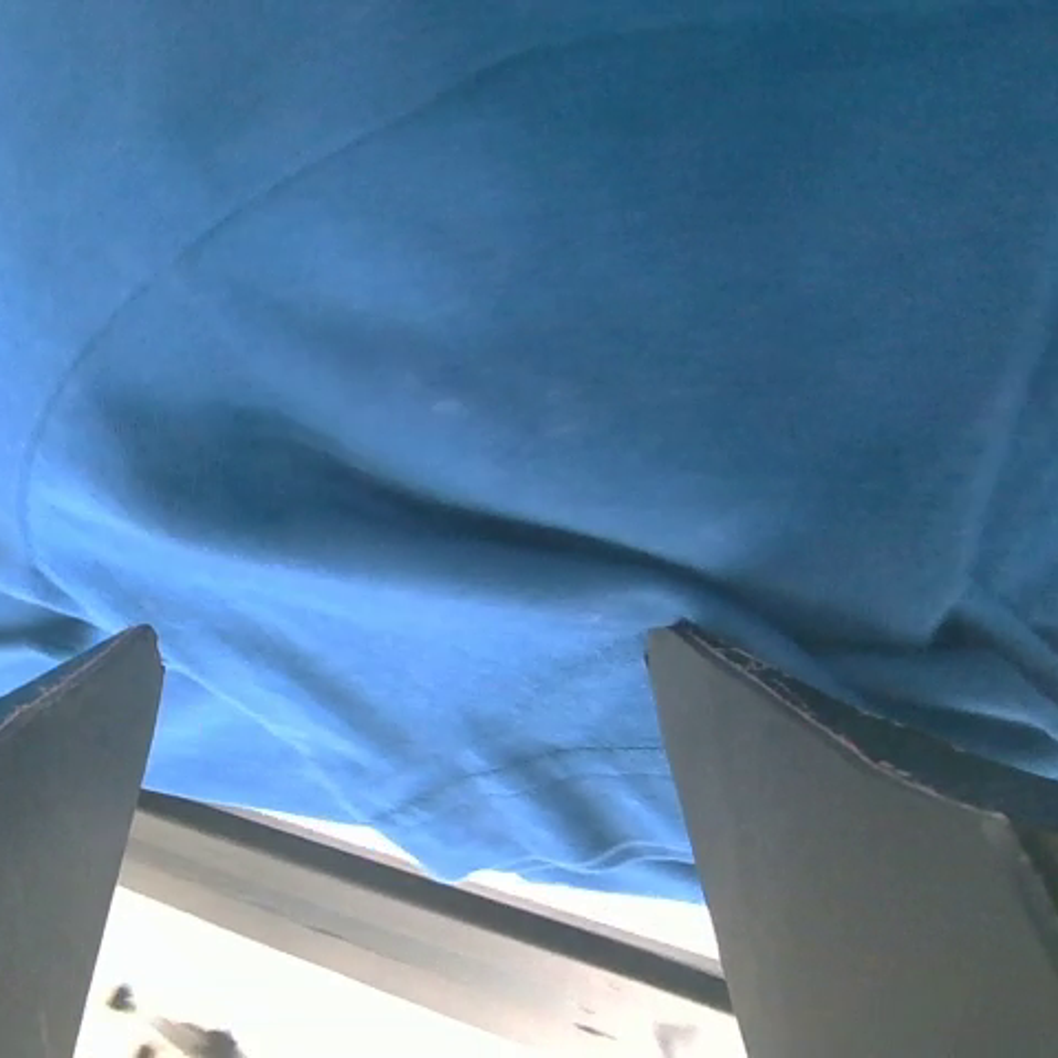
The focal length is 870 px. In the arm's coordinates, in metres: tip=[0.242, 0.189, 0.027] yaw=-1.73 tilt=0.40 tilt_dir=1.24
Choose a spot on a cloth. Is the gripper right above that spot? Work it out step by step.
Cloth: at (413, 353)
Going straight down, the gripper lands at: (430, 584)
Gap right in the picture ~ -0.008 m
Gap up in the picture ~ 0.041 m
Picture right, in the arm's axes = (cos(yaw), sin(yaw)) = (cos(-1.73), sin(-1.73)) = (-0.159, -0.987)
Picture up, in the arm's axes = (-sin(yaw), cos(yaw)) = (0.987, -0.159)
Move = gap right * picture right + gap up * picture up = -0.008 * (-0.159, -0.987) + 0.041 * (0.987, -0.159) = (0.042, 0.001) m
Target = tip + move = (0.242, 0.189) + (0.042, 0.001) = (0.284, 0.190) m
Length of the move = sqrt(0.042**2 + 0.001**2) = 0.042 m
Lined up (within 0.02 m)? 0.042 >= 0.02, so no
